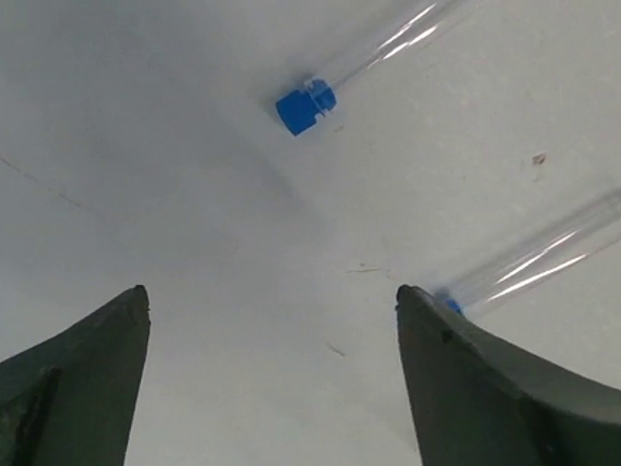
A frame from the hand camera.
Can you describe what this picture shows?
Two clear tubes with blue caps lie on a pale surface, with the two dark fingers of an open gripper at the bottom of the view.

what is distance of the spot at pixel (117, 274) to the camera
A rough figure will do.
211 millimeters

How far is the spot at pixel (550, 106) from me, looking through this camera? A rough figure will do.
182 millimeters

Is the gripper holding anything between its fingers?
No, the fingers are apart with nothing held between them, though the right one covers part of an item in view.

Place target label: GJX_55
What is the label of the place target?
The place target label is GJX_55.

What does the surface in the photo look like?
It is a plain, pale grey-white surface with a few small marks and scratches.

Give me the range from the camera to the table @ (7, 79). A rough figure will do.
182 millimeters

